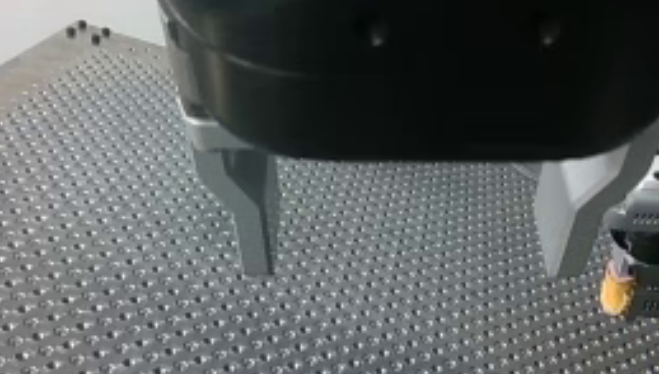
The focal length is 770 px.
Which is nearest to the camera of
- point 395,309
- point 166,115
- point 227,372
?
point 227,372

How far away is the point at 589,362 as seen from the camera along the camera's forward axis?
605mm

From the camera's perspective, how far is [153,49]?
94.6cm

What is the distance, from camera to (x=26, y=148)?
2.253 ft

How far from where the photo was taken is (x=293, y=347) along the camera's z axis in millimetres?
541

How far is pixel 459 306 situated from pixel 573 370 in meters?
0.102

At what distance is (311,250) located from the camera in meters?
0.652

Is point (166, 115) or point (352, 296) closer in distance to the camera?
point (352, 296)

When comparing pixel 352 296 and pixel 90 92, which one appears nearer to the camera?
pixel 352 296

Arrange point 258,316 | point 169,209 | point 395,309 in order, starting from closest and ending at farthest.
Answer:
point 258,316 < point 395,309 < point 169,209

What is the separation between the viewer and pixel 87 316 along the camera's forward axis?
0.522m

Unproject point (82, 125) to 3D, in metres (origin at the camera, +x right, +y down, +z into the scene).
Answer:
(-0.233, -0.057, 0.745)

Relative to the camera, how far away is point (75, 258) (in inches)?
22.52

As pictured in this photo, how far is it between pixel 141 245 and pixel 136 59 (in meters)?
0.365

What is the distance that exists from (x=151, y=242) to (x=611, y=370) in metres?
0.378

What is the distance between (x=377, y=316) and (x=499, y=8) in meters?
0.532

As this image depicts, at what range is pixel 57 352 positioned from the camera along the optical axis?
1.603ft

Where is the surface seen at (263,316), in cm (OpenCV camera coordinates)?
(-4.8, 9.5, 56.4)

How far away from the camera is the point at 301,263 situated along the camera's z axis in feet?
2.073

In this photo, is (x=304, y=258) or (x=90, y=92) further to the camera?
(x=90, y=92)

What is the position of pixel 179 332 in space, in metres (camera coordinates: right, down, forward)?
(-0.103, 0.099, 0.529)

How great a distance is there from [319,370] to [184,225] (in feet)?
0.611

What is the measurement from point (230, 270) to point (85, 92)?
0.313m
